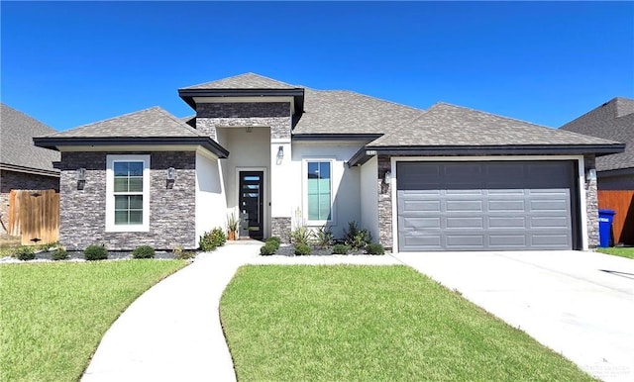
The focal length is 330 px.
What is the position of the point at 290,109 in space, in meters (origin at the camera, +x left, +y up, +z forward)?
(1.01, 3.13, 12.55)

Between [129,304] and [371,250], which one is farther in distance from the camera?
[371,250]

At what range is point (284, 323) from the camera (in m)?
4.15

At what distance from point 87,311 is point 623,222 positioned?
1616 centimetres

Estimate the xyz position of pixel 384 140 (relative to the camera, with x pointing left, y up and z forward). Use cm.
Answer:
(-210, 158, 1013)

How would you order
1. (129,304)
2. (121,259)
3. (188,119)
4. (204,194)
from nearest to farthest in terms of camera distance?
(129,304) < (121,259) < (204,194) < (188,119)

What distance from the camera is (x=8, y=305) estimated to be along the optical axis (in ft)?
16.4

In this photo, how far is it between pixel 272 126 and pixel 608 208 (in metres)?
12.8

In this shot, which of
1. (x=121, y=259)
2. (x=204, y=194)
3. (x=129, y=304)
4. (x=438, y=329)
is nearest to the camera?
(x=438, y=329)

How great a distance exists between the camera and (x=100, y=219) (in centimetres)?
1005

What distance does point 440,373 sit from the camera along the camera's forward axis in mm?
2922

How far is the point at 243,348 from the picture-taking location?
11.3 ft

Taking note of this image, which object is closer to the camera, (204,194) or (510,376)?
(510,376)

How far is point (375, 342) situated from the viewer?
3.58 metres

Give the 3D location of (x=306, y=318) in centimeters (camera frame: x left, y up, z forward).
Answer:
(14, -169, 434)

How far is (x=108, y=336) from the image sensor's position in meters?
3.81

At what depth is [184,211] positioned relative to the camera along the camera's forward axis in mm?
10039

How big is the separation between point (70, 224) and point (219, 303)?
781cm

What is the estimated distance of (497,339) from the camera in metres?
3.63

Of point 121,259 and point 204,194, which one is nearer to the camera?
point 121,259

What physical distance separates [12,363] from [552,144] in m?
12.4

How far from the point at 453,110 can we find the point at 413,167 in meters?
4.03

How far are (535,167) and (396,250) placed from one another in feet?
16.9
